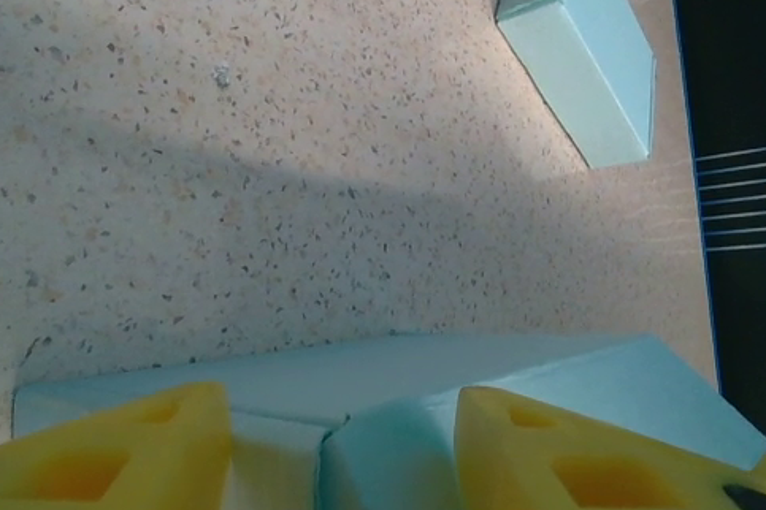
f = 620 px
Question: how far the angled paper box @ column 341, row 480 from gripper fingers
Give it in inches. Leave out the unit.
Answer: 0.5

